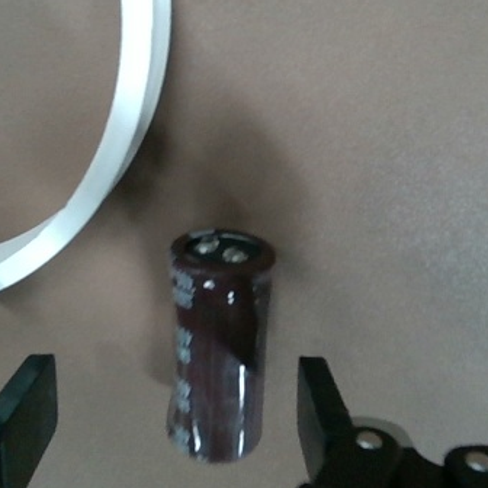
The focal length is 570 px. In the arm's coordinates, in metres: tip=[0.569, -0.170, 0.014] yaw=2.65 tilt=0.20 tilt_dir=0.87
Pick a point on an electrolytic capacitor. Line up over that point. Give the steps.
Electrolytic capacitor: at (220, 343)
Where the gripper would land: (175, 399)
Offset right in the picture ≈ 0.013 m
Offset up in the picture ≈ 0.025 m
Picture right, in the arm's axes = (cos(yaw), sin(yaw)) = (cos(2.65), sin(2.65)) = (-0.882, 0.472)
Picture up, in the arm's axes = (-sin(yaw), cos(yaw)) = (-0.472, -0.882)
Move = offset right · picture right + offset up · picture up = 0.013 · (-0.882, 0.472) + 0.025 · (-0.472, -0.882) = (-0.023, -0.016) m
Goal = tip + move = (0.569, -0.170) + (-0.023, -0.016) = (0.546, -0.186) m
Length of the move = √((-0.023)² + (-0.016)²) = 0.028 m
Lined up before the move (within 0.02 m)? 0.028 ≥ 0.02, so no
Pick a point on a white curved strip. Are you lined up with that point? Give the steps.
White curved strip: at (106, 153)
Where the gripper would land: (175, 399)
Offset right in the picture ≈ -0.014 m
Offset up in the picture ≈ 0.075 m
Picture right, in the arm's axes = (cos(yaw), sin(yaw)) = (cos(2.65), sin(2.65)) = (-0.882, 0.472)
Picture up, in the arm's axes = (-sin(yaw), cos(yaw)) = (-0.472, -0.882)
Move = offset right · picture right + offset up · picture up = -0.014 · (-0.882, 0.472) + 0.075 · (-0.472, -0.882) = (-0.023, -0.073) m
Goal = tip + move = (0.569, -0.170) + (-0.023, -0.073) = (0.546, -0.243) m
Length of the move = √((-0.023)² + (-0.073)²) = 0.077 m
Lined up (within 0.02 m)? 0.077 ≥ 0.02, so no
